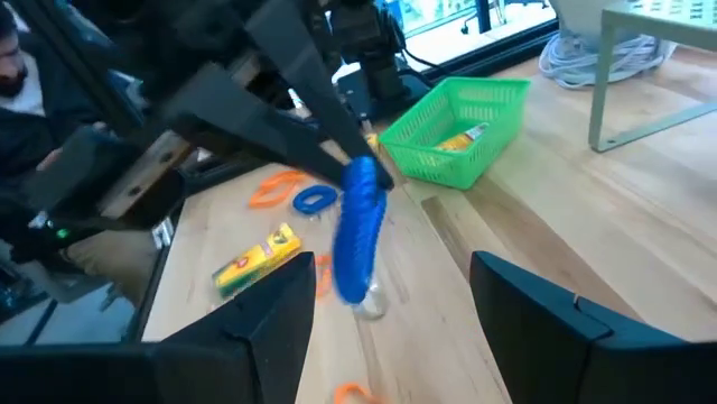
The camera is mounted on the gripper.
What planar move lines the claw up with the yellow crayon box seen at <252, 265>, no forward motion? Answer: Correction is 0.13 metres left and 0.14 metres down.
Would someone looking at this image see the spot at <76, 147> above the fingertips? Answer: Yes.
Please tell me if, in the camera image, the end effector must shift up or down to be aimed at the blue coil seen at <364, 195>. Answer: Shift up, then it points at the blue coil seen at <364, 195>.
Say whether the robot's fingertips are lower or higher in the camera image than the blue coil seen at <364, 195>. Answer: The robot's fingertips are lower in the camera image.
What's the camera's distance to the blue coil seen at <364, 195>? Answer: 0.12 metres or so.
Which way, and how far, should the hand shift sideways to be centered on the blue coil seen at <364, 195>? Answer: It comes to 0.01 metres left.
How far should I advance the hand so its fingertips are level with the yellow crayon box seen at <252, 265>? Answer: About 0.23 metres along the axis.
